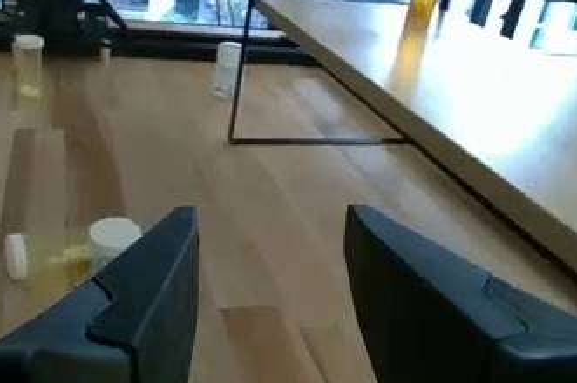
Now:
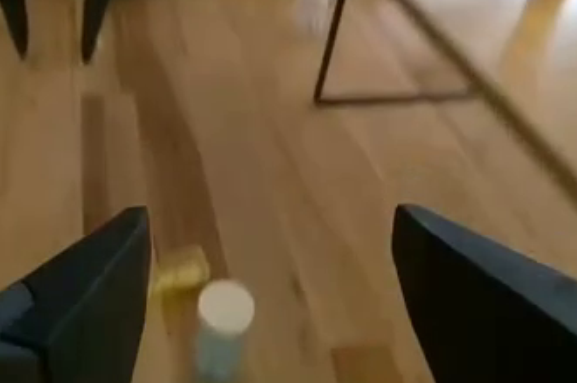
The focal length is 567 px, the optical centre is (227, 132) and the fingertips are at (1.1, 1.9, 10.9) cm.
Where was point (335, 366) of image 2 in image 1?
[226, 321]
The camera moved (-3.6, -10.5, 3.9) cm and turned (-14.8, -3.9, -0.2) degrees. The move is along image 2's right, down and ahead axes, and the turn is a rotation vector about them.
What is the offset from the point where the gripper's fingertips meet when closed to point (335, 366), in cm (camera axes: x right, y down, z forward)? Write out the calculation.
Same point in image 1: (226, 321)
Lens distortion: small
Corrected for the turn = (226, 321) rotated by (14.8, 3.9, 0.2) degrees = (264, 168)
Disparity in y = 168 − 366 = -198 px
Pixels from centre = 168 − 132 = 36 px
Depth = (focal length × move down − pixels from centre × move ahead) ÷ disparity = (567 × (-10.5) − 36 × 3.9) ÷ (-198) = (-5953.5 − 140.4) ÷ (-198) = -6093.9 ÷ (-198) = 30.8 cm
Right of the camera = (x − centre x) × depth ÷ focal length = (335 − 227) × 30.8 ÷ 567 = 5.9 cm
Down from the camera = (y − centre y) × depth ÷ focal length = (366 − 132) × 30.8 ÷ 567 = 12.7 cm
Offset = (right, down, depth) − fingertips = (5.9, 12.7, 30.8) − (1.1, 1.9, 10.9) = (4.8, 10.8, 19.9) cm
If I closed now, would that point be between the fingertips? no
